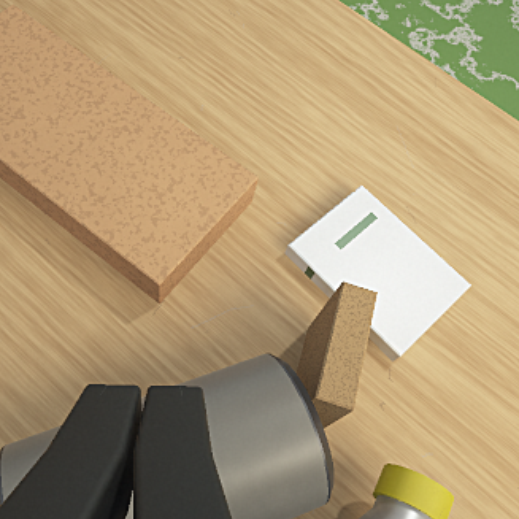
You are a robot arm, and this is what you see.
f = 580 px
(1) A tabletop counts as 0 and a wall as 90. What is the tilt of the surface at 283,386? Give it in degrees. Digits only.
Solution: 24
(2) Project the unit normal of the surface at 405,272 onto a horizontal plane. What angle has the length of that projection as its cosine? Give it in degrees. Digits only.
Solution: 90
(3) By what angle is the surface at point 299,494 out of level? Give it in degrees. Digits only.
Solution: 50
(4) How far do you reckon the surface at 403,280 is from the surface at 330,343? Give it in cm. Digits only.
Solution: 9.5
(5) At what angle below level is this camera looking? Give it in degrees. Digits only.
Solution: 64
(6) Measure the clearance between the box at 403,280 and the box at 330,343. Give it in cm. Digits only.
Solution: 1.3
